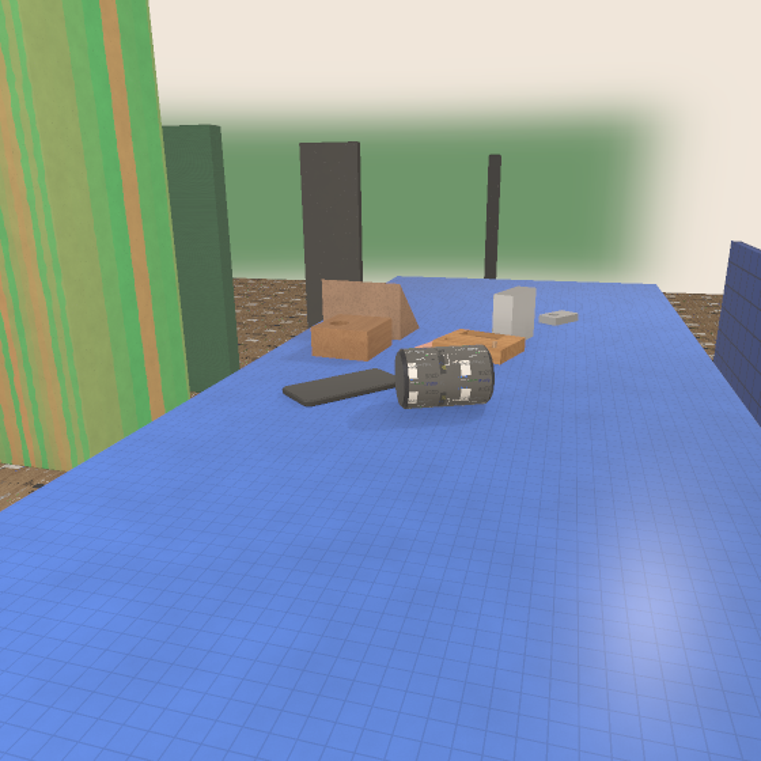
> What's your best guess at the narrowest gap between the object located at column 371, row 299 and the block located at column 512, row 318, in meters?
0.156 metres
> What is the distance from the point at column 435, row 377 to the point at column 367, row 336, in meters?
0.254 metres
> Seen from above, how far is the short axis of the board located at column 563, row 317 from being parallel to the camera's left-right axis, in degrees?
53 deg
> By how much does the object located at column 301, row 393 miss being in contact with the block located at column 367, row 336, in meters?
0.064 metres
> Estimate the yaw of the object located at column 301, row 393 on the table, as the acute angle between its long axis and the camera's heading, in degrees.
56 deg
